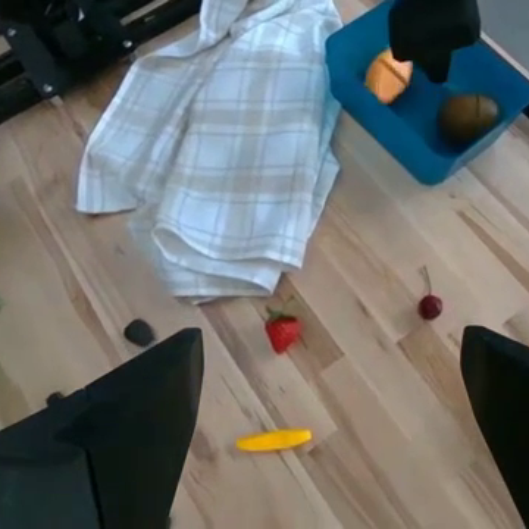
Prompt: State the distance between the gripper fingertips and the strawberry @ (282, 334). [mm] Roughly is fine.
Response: ~321 mm

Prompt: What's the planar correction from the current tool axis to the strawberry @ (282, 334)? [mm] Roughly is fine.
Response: left 20 mm; down 153 mm

